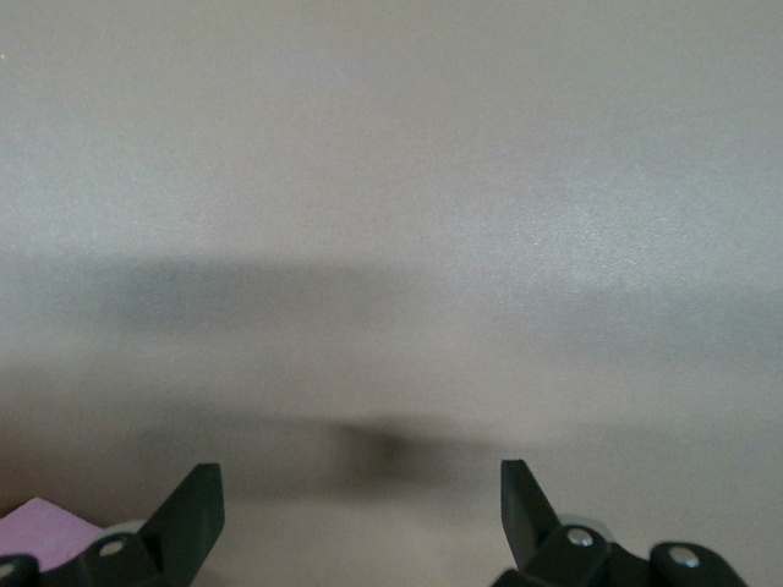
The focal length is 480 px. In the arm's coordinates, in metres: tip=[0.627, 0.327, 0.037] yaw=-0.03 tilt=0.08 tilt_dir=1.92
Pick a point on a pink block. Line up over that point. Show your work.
Pink block: at (39, 528)
Where the gripper would land: (370, 432)
Offset right in the image: about -0.145 m
Offset up in the image: about -0.042 m
Image right, in the arm's axes = (cos(yaw), sin(yaw)) = (cos(-0.03), sin(-0.03)) = (1.000, -0.030)
Image up, in the arm's axes = (-sin(yaw), cos(yaw)) = (0.030, 1.000)
Move = offset right * image right + offset up * image up = -0.145 * (1.000, -0.030) + (-0.042) * (0.030, 1.000) = (-0.146, -0.038) m
Target = tip + move = (0.627, 0.327) + (-0.146, -0.038) = (0.481, 0.289) m
Distance to move = sqrt((-0.146)^2 + (-0.038)^2) = 0.151 m
Lined up to begin with (within 0.02 m)? 0.151 >= 0.02, so no
